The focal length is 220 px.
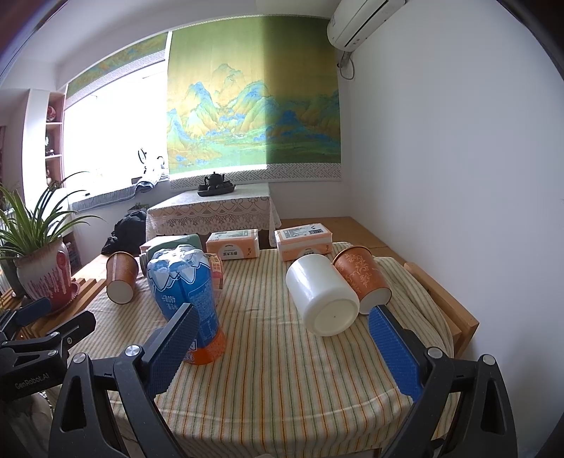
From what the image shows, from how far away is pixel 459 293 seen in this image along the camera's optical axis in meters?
0.684

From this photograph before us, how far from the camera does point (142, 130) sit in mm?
1585

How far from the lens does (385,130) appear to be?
1.133 meters

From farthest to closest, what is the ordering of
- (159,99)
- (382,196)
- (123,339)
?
(159,99), (382,196), (123,339)

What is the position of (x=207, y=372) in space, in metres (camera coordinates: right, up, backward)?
(-0.085, -0.145, -0.201)

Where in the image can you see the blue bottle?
(187,299)

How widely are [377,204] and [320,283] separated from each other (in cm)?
134.9

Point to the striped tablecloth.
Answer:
(282, 370)

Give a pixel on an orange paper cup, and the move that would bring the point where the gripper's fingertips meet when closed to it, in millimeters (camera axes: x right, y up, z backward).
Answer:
(362, 278), offset (106, -11, -145)

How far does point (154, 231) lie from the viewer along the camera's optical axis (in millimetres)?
1124

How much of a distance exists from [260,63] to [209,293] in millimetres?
1949

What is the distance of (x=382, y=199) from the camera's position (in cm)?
132.0

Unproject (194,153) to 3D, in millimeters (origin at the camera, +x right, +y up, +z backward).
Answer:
(-758, 771, -1630)

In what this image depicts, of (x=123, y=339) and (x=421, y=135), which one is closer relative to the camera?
(x=123, y=339)

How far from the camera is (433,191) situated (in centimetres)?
81.8

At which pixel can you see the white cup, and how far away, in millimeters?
[322, 296], 229 millimeters

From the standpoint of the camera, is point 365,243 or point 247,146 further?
point 247,146

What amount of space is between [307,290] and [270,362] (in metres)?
0.096

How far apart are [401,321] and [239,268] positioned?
31.3cm

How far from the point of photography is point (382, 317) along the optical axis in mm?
91

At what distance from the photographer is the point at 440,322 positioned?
0.840ft
